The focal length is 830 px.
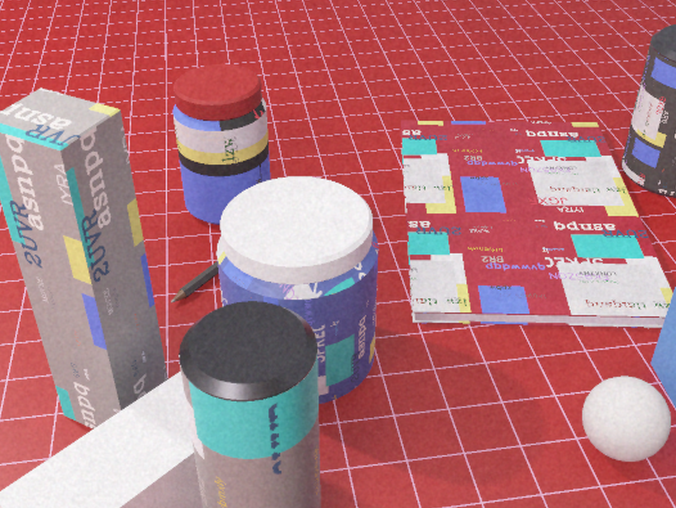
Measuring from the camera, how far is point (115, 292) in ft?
1.289

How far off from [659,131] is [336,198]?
286 millimetres

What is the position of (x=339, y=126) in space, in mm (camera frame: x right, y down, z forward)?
(2, -109, 716)

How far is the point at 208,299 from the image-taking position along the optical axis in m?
0.539

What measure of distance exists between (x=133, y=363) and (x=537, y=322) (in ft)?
0.814

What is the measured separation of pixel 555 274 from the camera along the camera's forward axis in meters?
0.544

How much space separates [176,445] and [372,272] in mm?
131

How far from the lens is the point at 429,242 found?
0.571 metres

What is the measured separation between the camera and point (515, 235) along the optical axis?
0.576m

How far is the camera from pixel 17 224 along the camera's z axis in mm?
376

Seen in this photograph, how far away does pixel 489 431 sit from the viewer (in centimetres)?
45.4

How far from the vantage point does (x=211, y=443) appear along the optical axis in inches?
12.58

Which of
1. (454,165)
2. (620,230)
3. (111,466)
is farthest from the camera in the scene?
(454,165)

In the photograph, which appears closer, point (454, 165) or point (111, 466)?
point (111, 466)

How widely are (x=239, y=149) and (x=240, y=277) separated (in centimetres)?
16.3

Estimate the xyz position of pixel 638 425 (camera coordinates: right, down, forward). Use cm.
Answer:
(14.6, 8.3, 41.2)

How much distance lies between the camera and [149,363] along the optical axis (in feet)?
1.441

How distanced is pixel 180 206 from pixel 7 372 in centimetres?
18.7

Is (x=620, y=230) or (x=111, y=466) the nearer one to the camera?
(x=111, y=466)

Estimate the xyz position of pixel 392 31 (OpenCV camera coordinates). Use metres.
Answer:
(0.057, -0.233, 0.874)

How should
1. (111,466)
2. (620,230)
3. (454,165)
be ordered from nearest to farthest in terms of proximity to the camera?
(111,466), (620,230), (454,165)

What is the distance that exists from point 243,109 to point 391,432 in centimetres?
23.3
